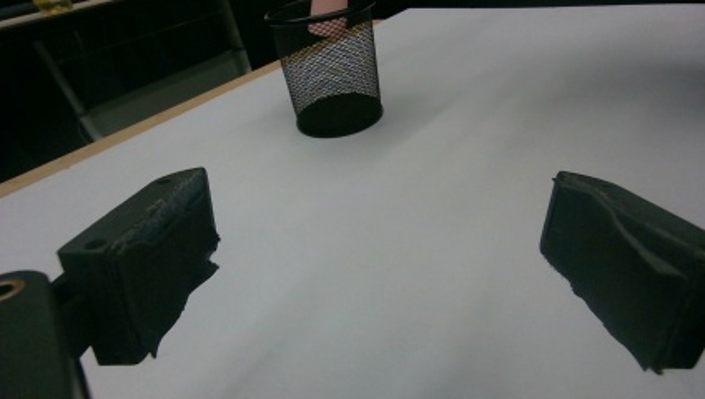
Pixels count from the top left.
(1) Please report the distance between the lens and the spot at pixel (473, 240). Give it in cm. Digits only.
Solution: 19.8
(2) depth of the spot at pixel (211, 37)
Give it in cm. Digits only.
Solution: 172.3
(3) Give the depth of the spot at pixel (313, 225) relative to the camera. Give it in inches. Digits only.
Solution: 9.0
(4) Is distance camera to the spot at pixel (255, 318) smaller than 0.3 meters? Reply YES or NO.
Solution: YES
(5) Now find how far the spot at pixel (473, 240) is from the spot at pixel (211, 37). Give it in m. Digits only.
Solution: 1.872
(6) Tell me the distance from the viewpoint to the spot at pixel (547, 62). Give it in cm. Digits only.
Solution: 37.7
